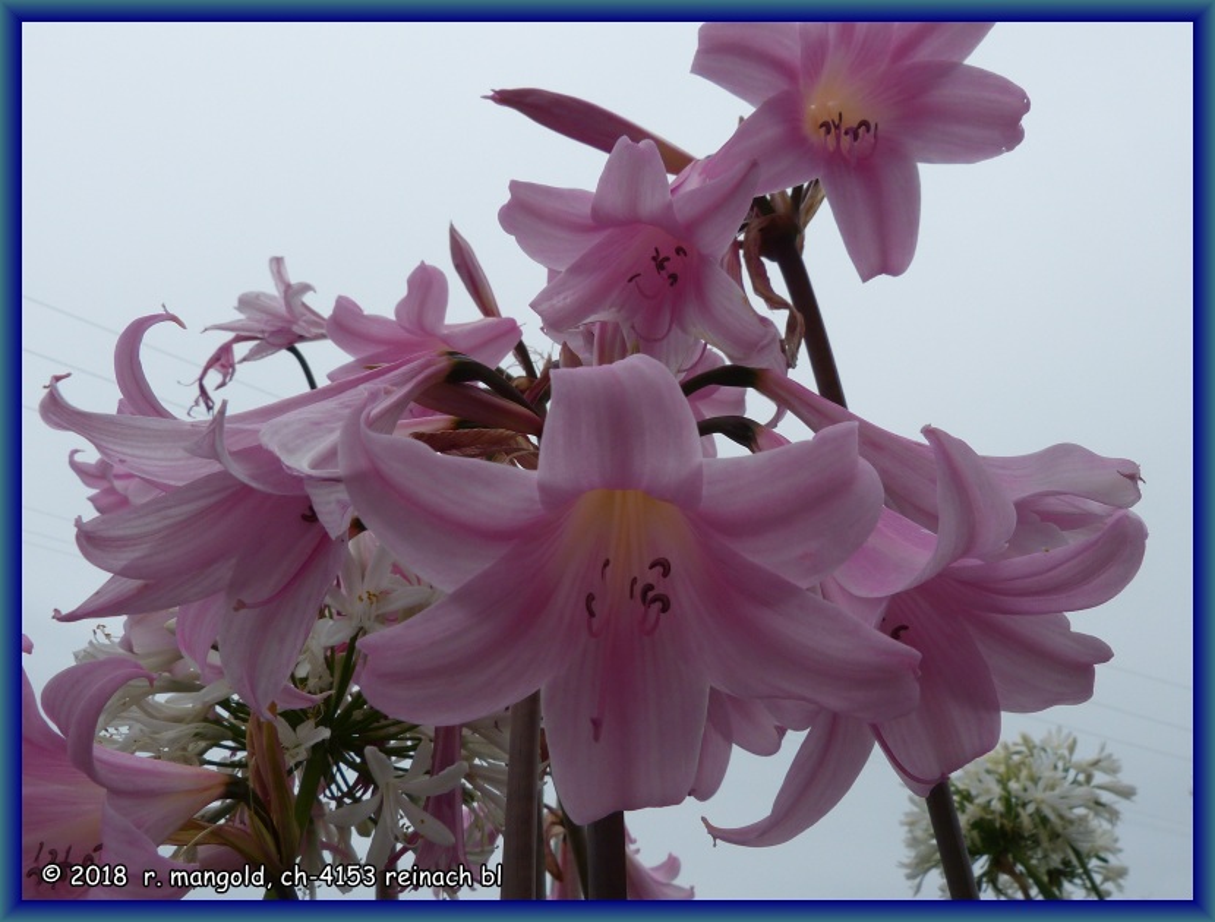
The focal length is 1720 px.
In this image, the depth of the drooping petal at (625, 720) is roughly thirty centimetres.
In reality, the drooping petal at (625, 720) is three centimetres wide.
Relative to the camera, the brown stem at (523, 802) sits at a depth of thirty-four centimetres.
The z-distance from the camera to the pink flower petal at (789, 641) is twenty-nine centimetres.
